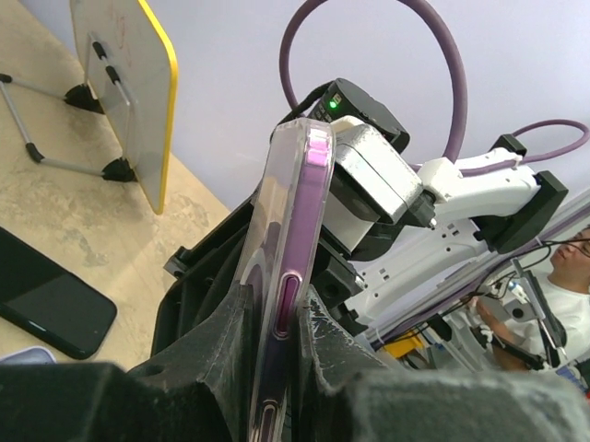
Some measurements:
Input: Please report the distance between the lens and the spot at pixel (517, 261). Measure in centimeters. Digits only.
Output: 79.8
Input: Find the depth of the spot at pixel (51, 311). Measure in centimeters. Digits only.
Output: 36.5
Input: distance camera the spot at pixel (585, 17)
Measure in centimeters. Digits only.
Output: 63.4
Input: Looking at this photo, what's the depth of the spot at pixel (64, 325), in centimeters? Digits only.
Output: 36.7
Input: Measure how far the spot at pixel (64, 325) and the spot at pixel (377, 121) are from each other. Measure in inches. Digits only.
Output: 13.1
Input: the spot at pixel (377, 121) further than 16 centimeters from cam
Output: yes
